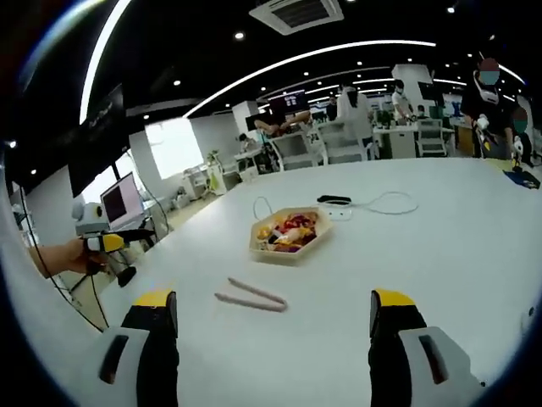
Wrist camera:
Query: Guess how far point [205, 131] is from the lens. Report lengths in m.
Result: 5.438 meters.
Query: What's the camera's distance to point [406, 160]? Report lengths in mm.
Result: The depth is 719 millimeters.
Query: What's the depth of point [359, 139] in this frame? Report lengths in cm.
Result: Estimated at 151.4 centimeters.
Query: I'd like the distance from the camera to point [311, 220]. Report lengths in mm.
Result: It's about 466 millimeters away.
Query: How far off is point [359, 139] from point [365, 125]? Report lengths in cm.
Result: Just about 36.8 centimeters.
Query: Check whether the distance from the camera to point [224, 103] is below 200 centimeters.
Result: no
